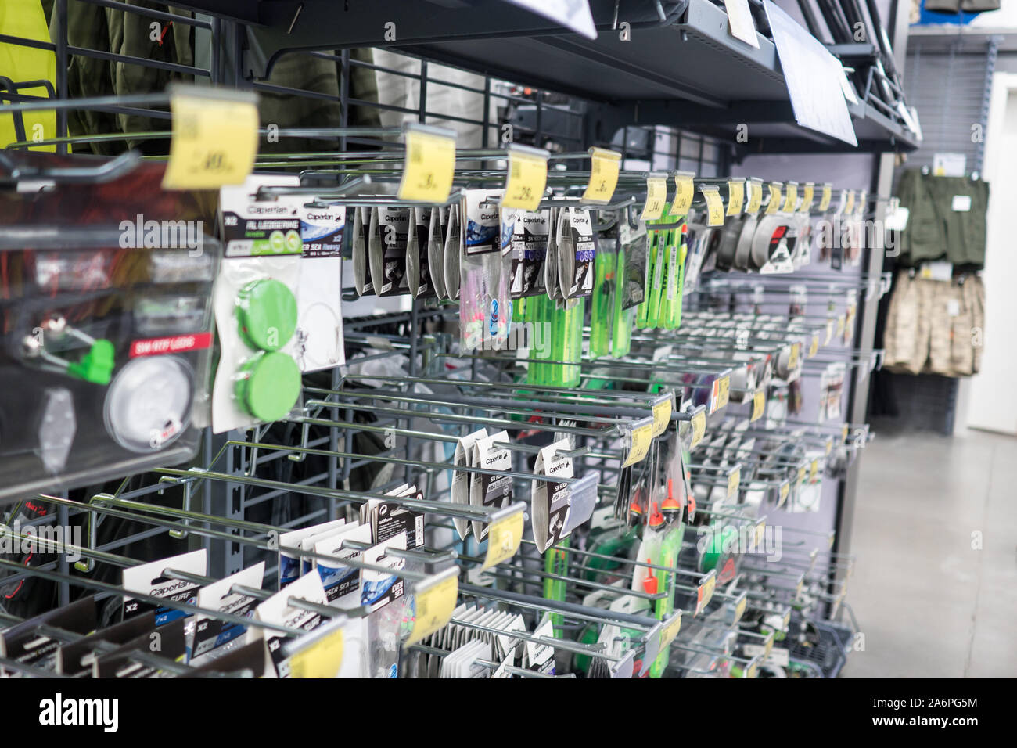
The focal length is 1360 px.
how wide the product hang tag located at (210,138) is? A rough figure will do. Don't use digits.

fifty-four millimetres

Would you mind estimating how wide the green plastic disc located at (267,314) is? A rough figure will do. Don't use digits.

fifty-two millimetres

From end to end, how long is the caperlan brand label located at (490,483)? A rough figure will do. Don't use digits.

one hundred six millimetres

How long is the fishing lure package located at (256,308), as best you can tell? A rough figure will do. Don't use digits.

one hundred seventy-eight millimetres

